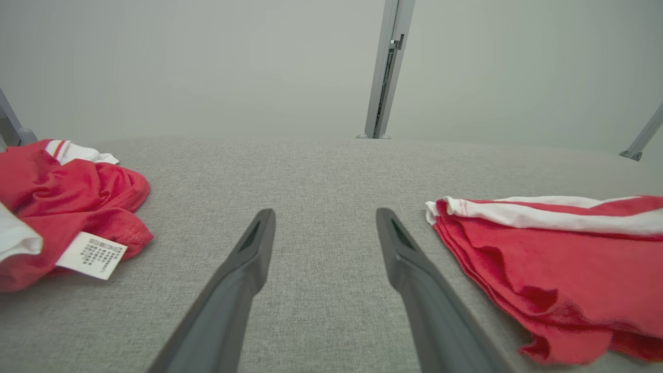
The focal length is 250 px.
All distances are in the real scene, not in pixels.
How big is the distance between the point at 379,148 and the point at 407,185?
0.371 feet

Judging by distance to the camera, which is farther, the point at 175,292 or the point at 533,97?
the point at 533,97

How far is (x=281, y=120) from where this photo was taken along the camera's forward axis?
2.387ft

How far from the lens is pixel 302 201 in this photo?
0.255m

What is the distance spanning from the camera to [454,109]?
0.752m

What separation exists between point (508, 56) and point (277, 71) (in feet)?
2.017

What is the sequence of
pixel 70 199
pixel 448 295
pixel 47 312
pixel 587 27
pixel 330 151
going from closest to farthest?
pixel 448 295 < pixel 47 312 < pixel 70 199 < pixel 330 151 < pixel 587 27

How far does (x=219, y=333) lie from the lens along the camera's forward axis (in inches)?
2.39

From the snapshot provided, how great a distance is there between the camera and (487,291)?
178 millimetres

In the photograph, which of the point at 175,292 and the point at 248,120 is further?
the point at 248,120

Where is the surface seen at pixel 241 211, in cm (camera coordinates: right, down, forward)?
(-8.0, 3.0, 23.8)

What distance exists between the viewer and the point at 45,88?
24.03 inches

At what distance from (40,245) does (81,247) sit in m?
0.022

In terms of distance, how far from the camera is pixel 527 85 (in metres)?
0.727

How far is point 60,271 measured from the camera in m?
0.168

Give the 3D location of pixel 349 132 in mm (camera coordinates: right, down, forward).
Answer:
(61, -138, 770)

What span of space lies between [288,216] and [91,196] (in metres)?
0.169

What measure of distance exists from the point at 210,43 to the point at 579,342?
74.9cm

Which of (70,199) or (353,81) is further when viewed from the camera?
(353,81)

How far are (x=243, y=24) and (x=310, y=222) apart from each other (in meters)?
0.559

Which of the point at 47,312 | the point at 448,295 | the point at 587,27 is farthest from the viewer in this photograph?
the point at 587,27

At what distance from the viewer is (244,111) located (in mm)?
703

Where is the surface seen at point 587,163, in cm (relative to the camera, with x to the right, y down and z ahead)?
(43.3, -2.5, 41.2)
